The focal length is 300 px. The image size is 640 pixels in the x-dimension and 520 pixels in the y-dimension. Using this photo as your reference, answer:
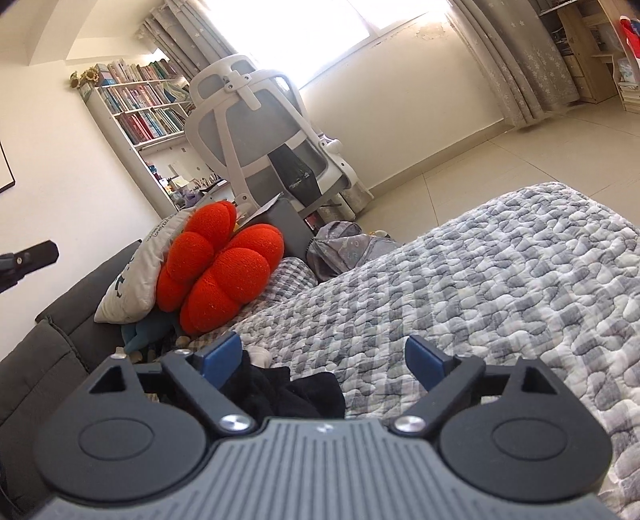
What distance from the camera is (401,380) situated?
220 millimetres

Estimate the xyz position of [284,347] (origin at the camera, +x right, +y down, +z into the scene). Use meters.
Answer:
(-0.053, 0.112, 0.398)

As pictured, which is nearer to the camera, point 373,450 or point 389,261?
point 373,450

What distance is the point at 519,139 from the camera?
4.842 ft

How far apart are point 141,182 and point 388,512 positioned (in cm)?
179.1

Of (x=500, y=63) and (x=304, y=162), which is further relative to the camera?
(x=500, y=63)

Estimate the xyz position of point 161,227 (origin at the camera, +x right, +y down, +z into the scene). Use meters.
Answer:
(-0.475, -0.113, 0.780)

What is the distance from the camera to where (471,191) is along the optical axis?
1.375m

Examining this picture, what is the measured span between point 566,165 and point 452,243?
1.202 meters

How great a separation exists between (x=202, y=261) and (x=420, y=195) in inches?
58.19

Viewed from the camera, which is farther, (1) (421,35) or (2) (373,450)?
(1) (421,35)

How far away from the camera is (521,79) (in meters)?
1.318

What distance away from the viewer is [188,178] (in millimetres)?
1856

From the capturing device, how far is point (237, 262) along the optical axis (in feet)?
2.142

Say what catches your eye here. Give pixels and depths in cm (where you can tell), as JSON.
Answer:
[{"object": "crumpled grey cloth", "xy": [344, 248], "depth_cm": 88.7}, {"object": "black garment", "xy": [288, 390]}, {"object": "grey-and-white quilt", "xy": [500, 280], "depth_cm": 24.0}, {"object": "red flower-shaped cushion", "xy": [218, 266], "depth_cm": 66.4}, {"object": "white pillow", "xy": [132, 280], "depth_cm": 68.5}]

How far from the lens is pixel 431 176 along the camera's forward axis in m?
1.937

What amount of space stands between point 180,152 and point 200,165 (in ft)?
0.632

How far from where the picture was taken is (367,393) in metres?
0.229
